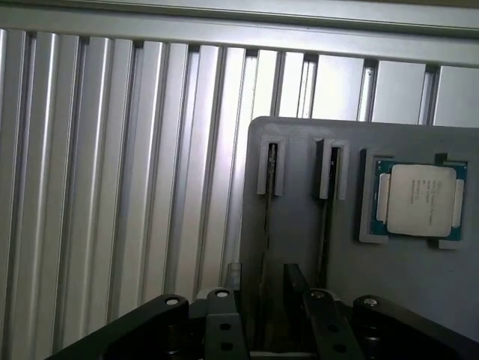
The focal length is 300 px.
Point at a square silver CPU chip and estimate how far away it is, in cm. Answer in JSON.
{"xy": [421, 189], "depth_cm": 17.3}
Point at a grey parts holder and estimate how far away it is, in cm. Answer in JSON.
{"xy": [316, 214], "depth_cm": 18.9}
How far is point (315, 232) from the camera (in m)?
0.190
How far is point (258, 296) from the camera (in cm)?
19.3
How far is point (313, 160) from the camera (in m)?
0.189
